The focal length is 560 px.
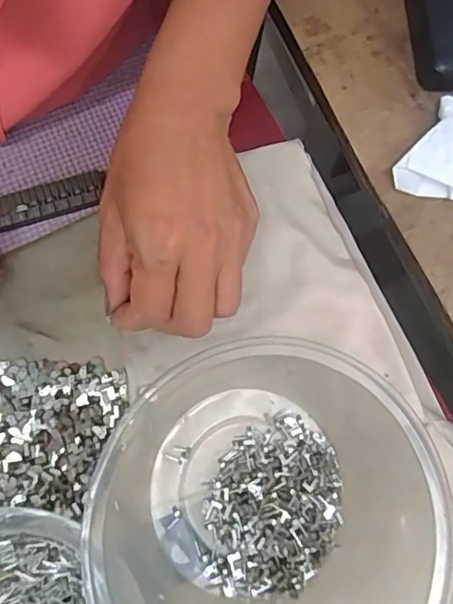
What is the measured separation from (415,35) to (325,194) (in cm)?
11.2

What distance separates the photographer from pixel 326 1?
1.072 feet

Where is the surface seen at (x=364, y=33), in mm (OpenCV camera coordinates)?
(87, -167, 324)

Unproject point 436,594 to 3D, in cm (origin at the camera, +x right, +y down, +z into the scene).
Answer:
(8.1, 11.1, 23.6)

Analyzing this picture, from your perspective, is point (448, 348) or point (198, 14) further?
point (448, 348)

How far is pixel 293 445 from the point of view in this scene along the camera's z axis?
31.0cm

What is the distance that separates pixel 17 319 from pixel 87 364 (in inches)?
1.76

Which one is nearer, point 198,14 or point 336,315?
point 198,14

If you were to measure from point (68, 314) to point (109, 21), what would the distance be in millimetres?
154

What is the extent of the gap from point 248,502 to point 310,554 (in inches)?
1.53

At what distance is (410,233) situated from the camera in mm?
301

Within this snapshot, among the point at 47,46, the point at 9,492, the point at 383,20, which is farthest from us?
the point at 383,20

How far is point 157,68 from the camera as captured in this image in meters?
0.255

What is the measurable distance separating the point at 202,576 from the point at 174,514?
0.031 meters

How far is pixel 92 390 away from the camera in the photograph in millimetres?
300

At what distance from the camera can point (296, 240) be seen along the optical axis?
32.1 centimetres

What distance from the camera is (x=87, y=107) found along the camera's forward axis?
0.331 m

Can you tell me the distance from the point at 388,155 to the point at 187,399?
0.577 feet

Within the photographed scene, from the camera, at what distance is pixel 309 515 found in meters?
0.302

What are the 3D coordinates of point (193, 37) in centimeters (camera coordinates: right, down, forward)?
(-1.6, -12.9, 25.5)

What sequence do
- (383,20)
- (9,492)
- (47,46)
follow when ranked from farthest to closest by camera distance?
(383,20)
(9,492)
(47,46)

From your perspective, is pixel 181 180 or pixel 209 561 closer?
pixel 181 180

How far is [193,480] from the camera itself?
306 mm
